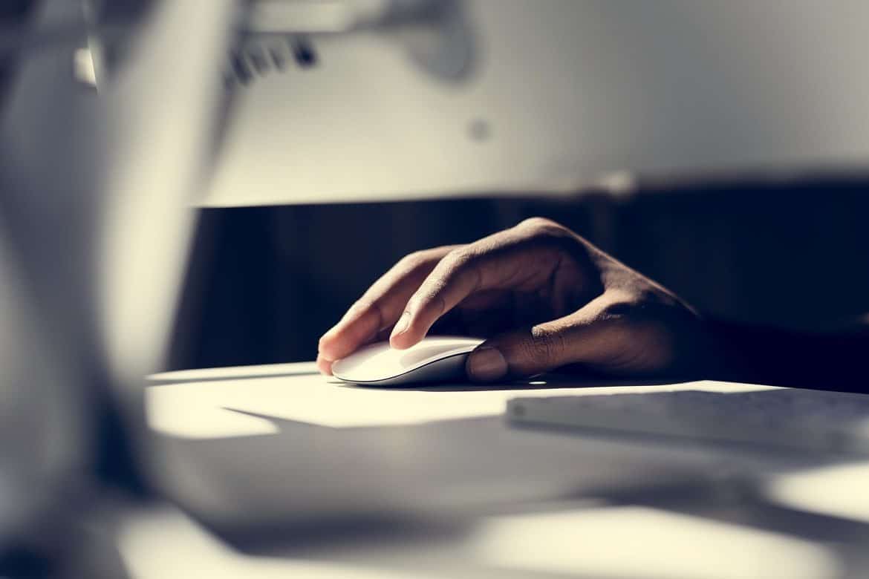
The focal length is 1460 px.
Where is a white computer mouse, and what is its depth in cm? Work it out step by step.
Location: (408, 362)
Edges: (332, 373), (481, 341)
Size in the image = sqrt((481 - 332)^2 + (373 - 341)^2) = 152 px
Real size ≈ 8.0 cm
Distance from the camera = focal length * real size / size in the image = 1460 * 8.0 / 152 = 76.8 cm
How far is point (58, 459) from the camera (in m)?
0.45
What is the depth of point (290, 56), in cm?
64.9
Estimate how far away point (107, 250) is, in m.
0.45
